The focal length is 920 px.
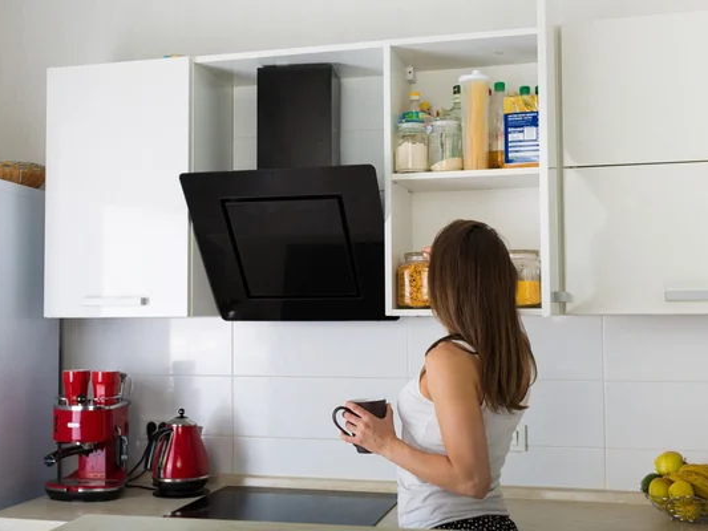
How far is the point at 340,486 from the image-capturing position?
8.90 ft

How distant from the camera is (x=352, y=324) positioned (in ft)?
8.95

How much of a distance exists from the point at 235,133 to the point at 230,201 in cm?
41

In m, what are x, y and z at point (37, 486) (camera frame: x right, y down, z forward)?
(-0.96, 0.67, 2.78)

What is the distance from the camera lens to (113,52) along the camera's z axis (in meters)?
2.99

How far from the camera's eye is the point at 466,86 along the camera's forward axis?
93.5 inches

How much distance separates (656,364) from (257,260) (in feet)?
3.73

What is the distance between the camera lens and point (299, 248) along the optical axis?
2.53 meters

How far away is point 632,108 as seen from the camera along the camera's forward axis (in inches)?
89.0

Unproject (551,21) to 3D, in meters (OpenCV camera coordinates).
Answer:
(0.55, -0.68, 2.58)

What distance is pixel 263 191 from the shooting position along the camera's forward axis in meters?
2.48

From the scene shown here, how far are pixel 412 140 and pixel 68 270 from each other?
1048 millimetres

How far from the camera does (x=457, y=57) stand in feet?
8.35

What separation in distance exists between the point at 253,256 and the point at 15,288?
0.72 meters

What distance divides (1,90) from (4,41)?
0.17 metres

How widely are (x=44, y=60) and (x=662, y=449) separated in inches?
89.1

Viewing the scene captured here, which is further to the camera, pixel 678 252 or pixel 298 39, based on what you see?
pixel 298 39

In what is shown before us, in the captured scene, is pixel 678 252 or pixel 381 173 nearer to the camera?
pixel 678 252

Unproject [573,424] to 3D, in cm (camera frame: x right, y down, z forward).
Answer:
(61, 44, 256)

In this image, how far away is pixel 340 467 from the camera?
8.96 feet
